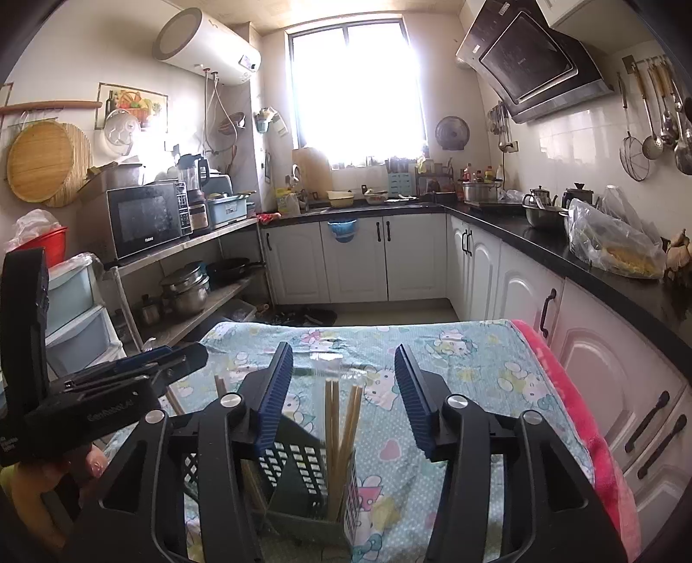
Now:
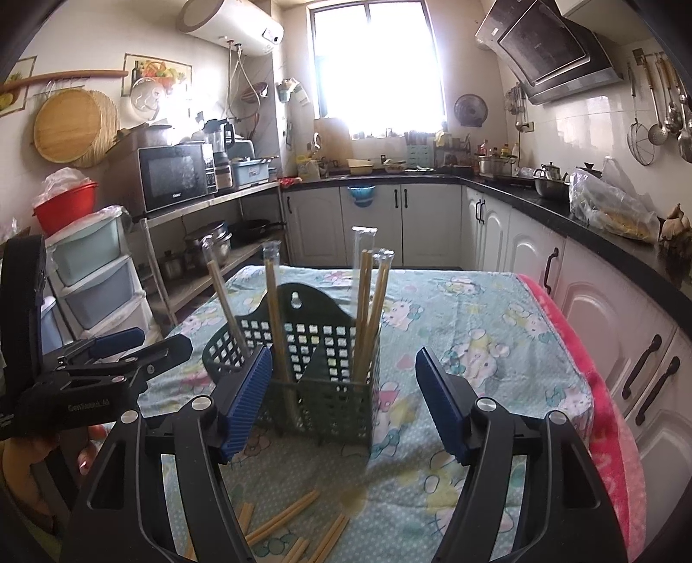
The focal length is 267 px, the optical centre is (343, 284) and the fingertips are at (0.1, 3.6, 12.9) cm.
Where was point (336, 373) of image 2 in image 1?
[311, 485]
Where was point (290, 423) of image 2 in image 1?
[265, 526]
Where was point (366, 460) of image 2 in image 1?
[348, 561]
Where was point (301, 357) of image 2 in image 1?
[269, 466]
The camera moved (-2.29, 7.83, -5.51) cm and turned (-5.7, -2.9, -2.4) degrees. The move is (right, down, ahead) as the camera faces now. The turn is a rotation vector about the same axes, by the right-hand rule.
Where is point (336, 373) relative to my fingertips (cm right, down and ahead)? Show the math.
Same point in image 1: (311, 485)
Lens distortion: too large to triangulate
Estimated depth: about 30.1 cm
Right of the camera: about -0.8 cm
Down from the camera: about 10.4 cm
From the fingertips = (right, down, depth) - fingertips = (-0.8, 10.4, 30.1) - (0.1, 3.6, 12.9) = (-0.9, 6.8, 17.2) cm
Is that point where the fingertips would close? no
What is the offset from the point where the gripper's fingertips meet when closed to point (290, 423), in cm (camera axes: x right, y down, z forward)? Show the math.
Same point in image 1: (265, 526)
Lens distortion: too large to triangulate
Estimated depth: about 26.2 cm
Right of the camera: about -5.9 cm
Down from the camera: about 15.3 cm
From the fingertips = (right, down, depth) - fingertips = (-5.9, 15.3, 26.2) - (0.1, 3.6, 12.9) = (-6.0, 11.7, 13.3) cm
Is that point where the fingertips would close? no
